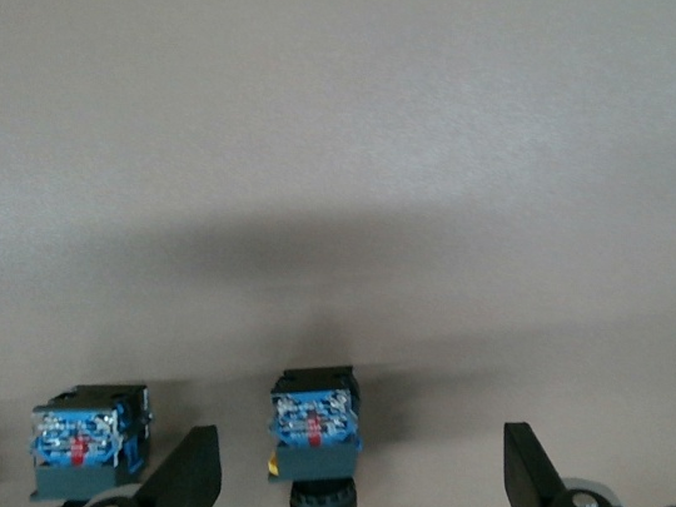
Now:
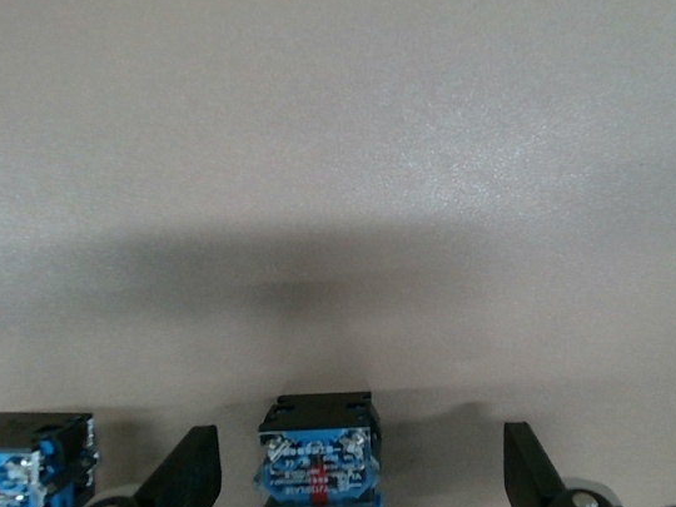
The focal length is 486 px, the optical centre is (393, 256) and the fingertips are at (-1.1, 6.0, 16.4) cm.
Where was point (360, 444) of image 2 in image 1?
[343, 402]
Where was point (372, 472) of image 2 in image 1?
[352, 422]
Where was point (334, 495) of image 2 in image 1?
[326, 438]
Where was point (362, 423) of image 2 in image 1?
[344, 388]
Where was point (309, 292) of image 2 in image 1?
[311, 277]
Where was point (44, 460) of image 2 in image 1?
[118, 417]
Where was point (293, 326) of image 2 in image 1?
[299, 305]
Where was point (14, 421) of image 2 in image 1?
[92, 391]
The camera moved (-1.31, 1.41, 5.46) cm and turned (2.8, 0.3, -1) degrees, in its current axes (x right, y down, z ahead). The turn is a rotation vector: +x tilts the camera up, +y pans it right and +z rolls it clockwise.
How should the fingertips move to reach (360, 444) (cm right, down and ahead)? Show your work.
In image 1: (343, 402)
Lens distortion: small
Without the rotation = (343, 402) rotated by (-2.8, -0.3, 1) degrees = (337, 427)
Shift in x = 337 − 360 = -23 px
Pixels from centre = 337 − 393 = -56 px
Depth = (focal length × move right − pixels from centre × move ahead) / shift = (486 × (-1.31) − (-56) × 5.46) / (-23) = (-636.66 − (-305.76)) / (-23) = -330.9 / (-23) = 14.4 cm
Right of the camera = (x − centre x) × depth / focal length = (360 − 393) × 14.4 / 486 = -1.0 cm
Down from the camera = (y − centre y) × depth / focal length = (444 − 256) × 14.4 / 486 = 5.6 cm
Offset = (right, down, depth) − fingertips = (-1.0, 5.6, 14.4) − (-1.1, 6.0, 16.4) = (0.1, -0.4, -2.0) cm
Between the fingers? yes
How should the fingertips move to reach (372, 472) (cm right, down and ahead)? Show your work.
In image 1: (352, 422)
Lens distortion: small
Without the rotation = (352, 422) rotated by (-2.8, -0.3, 1) degrees = (346, 448)
Shift in x = 346 − 372 = -26 px
Pixels from centre = 346 − 393 = -47 px
Depth = (focal length × move right − pixels from centre × move ahead) / shift = (486 × (-1.31) − (-47) × 5.46) / (-26) = (-636.66 − (-256.62)) / (-26) = -380.04 / (-26) = 14.6 cm
Right of the camera = (x − centre x) × depth / focal length = (372 − 393) × 14.6 / 486 = -0.6 cm
Down from the camera = (y − centre y) × depth / focal length = (472 − 256) × 14.6 / 486 = 6.5 cm
Offset = (right, down, depth) − fingertips = (-0.6, 6.5, 14.6) − (-1.1, 6.0, 16.4) = (0.5, 0.5, -1.8) cm
Between the fingers? yes
